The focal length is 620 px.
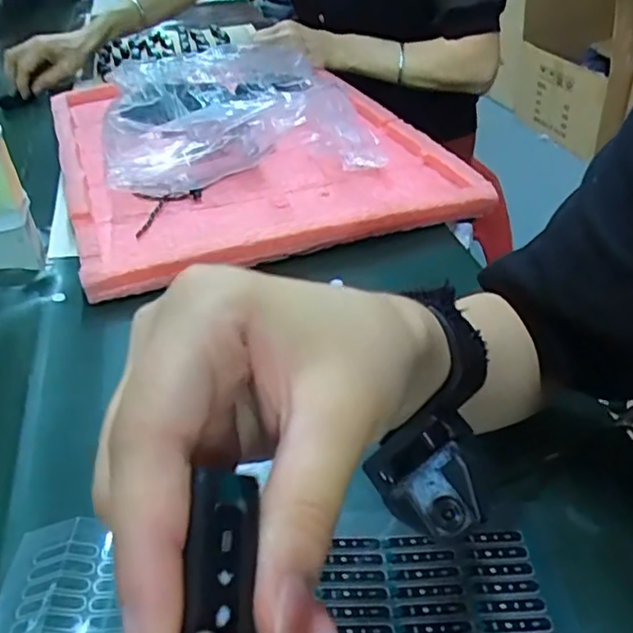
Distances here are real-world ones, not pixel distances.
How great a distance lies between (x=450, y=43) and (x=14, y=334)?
2.272 feet

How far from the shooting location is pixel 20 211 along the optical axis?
50.6 centimetres

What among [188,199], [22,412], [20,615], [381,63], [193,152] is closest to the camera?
[20,615]

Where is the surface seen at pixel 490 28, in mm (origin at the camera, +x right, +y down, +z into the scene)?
(244, -403, 861)

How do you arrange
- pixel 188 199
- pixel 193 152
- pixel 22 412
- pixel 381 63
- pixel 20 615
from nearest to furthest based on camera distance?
pixel 20 615
pixel 22 412
pixel 193 152
pixel 188 199
pixel 381 63

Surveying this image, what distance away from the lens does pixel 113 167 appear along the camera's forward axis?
625 millimetres

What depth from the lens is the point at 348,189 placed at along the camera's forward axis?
2.024 feet

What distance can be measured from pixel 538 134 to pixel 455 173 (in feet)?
7.044

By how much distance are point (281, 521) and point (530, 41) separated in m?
2.648

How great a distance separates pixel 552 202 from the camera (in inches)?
105.80

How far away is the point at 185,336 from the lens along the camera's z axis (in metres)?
0.127

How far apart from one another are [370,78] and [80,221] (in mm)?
522

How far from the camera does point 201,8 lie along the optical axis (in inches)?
47.63

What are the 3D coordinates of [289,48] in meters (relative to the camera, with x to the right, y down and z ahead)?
(-0.036, -0.365, 0.841)

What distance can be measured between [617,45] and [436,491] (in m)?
2.250

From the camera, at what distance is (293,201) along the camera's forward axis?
59.9 cm

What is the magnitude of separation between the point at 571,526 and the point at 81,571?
249mm

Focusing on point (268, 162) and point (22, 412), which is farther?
point (268, 162)

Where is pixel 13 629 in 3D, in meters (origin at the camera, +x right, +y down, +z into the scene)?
(-0.137, 0.141, 0.279)

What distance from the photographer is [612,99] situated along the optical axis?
2.157m

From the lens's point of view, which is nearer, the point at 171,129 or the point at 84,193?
the point at 84,193

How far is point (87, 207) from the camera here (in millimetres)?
569

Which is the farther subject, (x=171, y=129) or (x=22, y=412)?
(x=171, y=129)
